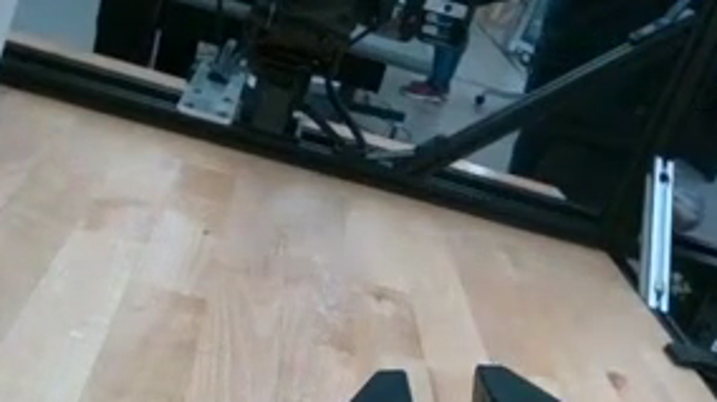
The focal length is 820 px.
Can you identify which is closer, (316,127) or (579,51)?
(316,127)

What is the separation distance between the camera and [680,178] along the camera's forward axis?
2.819ft

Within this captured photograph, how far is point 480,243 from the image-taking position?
73.6 centimetres

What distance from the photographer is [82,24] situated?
1.10 metres

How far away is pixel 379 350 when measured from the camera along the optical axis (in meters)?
0.51

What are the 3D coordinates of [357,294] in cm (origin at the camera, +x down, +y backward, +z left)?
(6.6, -56.8, 0.1)

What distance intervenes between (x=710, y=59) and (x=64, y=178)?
0.57 m

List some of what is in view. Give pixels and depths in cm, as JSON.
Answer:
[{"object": "table", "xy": [225, 322], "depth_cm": 48.3}]

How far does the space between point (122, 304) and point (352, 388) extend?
140mm

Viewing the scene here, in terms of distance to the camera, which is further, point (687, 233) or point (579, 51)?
point (579, 51)

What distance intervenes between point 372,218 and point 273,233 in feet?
0.40

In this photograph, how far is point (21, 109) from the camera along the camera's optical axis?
27.17 inches

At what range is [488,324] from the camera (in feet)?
1.93

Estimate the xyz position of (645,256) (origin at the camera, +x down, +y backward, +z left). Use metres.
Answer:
(0.053, -0.760, -0.267)

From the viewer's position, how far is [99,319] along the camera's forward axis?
44.3cm

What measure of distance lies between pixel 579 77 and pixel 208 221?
377 mm

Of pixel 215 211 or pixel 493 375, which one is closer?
pixel 493 375

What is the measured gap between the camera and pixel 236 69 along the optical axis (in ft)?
2.81
